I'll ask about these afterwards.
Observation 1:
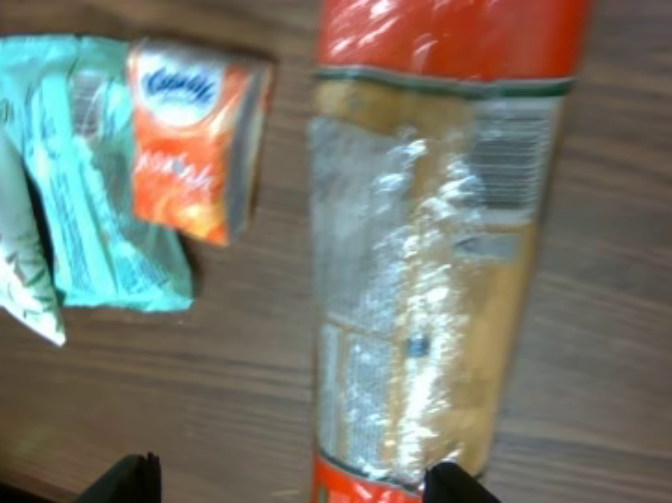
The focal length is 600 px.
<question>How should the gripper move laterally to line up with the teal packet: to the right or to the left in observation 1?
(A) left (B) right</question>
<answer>A</answer>
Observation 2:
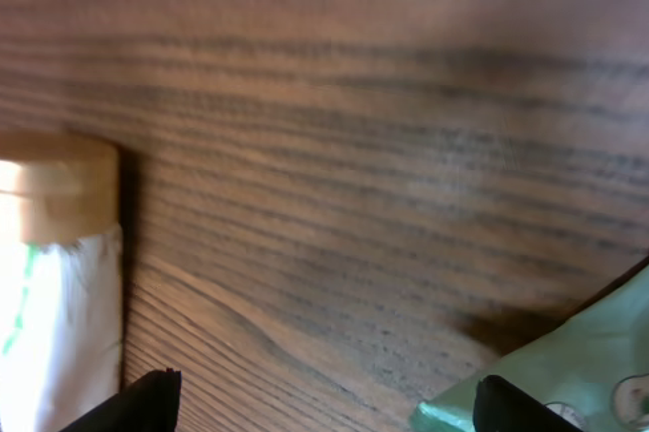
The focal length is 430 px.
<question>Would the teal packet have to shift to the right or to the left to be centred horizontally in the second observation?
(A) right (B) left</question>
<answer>B</answer>
